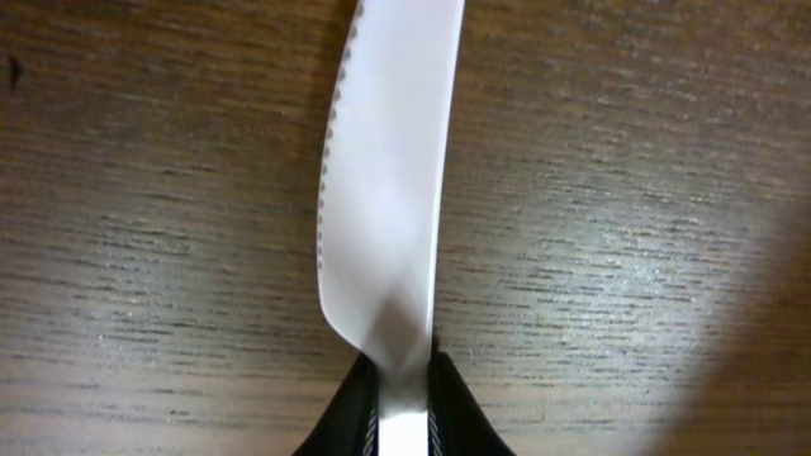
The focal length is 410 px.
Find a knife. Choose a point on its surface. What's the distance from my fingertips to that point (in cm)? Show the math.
Where the fingertips would meet: at (403, 374), depth ≈ 9.5 cm
Knife: at (385, 190), depth ≈ 7.4 cm
Ahead = object depth − fingertip depth = 7.4 − 9.5 = -2.1 cm
Right of the fingertips ≈ -0.3 cm
Down from the fingertips ≈ -4.1 cm
Straight-line distance = √(ahead² + right² + down²) = √((-2.1)² + (-0.3)² + (-4.1)²) = 4.6 cm
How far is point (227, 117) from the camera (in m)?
0.066
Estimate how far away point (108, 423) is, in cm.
9.8
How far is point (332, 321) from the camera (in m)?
0.087
